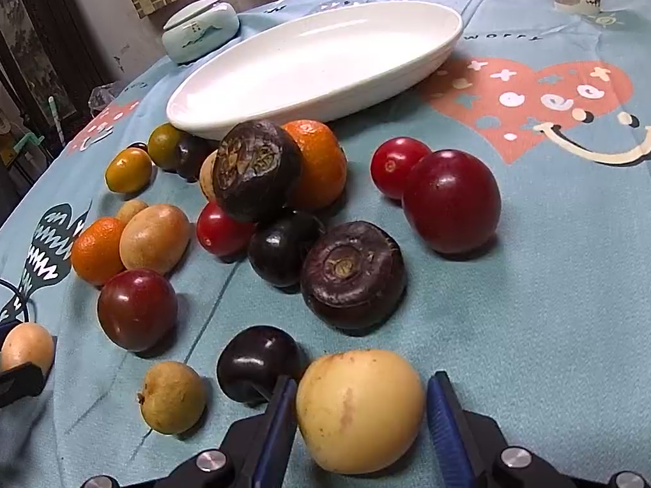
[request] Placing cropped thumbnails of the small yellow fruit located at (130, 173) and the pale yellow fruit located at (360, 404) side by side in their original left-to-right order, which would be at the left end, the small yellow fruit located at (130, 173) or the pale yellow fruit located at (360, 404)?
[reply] the small yellow fruit
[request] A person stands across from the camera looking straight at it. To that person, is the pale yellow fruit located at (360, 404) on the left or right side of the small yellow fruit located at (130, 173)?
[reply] left
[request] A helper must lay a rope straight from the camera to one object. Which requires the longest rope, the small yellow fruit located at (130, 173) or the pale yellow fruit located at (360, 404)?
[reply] the small yellow fruit
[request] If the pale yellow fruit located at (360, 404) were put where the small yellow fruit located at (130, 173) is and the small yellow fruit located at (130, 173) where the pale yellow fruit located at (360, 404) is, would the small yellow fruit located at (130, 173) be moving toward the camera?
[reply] yes
